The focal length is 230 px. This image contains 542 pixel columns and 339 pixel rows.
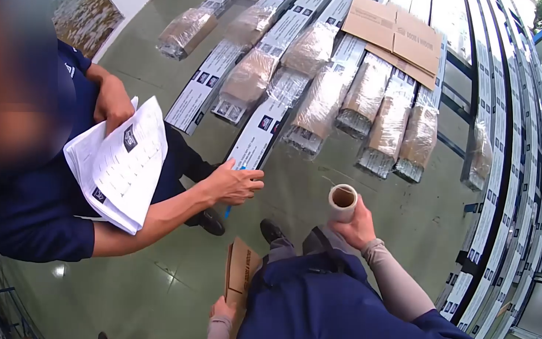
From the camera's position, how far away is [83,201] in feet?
0.949

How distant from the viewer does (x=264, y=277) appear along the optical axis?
20.98 inches

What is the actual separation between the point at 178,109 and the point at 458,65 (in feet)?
4.209

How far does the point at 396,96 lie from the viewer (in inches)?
25.36

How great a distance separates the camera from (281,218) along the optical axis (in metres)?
1.506

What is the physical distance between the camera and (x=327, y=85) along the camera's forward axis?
63.6cm

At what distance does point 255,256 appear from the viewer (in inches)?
36.33

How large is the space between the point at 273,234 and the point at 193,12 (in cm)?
133.1

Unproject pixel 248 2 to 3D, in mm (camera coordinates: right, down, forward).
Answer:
(-105, -746, 806)

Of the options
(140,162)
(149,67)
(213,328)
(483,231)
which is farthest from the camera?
(149,67)

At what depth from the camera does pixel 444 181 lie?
4.717ft

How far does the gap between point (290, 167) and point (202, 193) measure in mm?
1073

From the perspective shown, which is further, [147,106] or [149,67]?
[149,67]

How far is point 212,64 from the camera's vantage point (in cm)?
69.9

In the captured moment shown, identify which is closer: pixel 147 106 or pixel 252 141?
pixel 147 106

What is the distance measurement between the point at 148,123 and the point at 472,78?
136.1 cm

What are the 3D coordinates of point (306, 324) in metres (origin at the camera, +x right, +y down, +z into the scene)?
(0.046, 0.206, 0.248)

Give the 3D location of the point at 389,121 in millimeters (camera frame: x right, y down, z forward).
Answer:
(358, -146, 606)

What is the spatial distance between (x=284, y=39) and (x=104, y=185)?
0.698 meters

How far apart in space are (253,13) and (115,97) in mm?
616

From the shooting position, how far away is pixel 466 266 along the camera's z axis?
55.5 centimetres

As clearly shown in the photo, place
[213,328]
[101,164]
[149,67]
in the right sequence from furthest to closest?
[149,67]
[213,328]
[101,164]

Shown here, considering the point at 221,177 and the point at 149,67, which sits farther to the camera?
the point at 149,67
